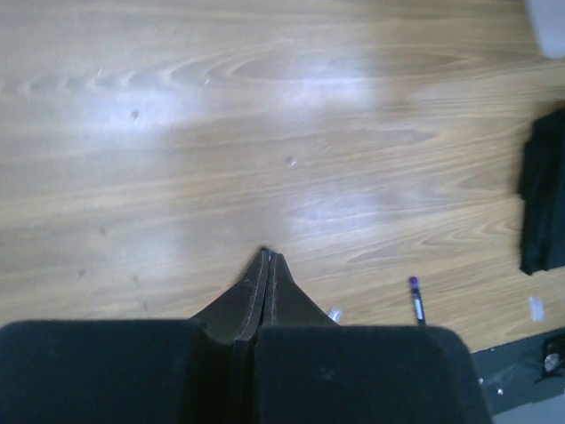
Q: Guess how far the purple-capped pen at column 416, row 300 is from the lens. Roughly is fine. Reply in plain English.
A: Roughly 44 cm.
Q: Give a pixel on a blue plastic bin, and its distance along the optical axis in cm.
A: I can't answer that: there isn't a blue plastic bin in the photo.
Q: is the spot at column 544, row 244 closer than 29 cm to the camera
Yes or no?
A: No
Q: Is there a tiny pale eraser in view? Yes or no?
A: Yes
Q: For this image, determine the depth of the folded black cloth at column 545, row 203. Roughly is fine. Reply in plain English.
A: The camera is 42 cm from the folded black cloth at column 545, row 203.
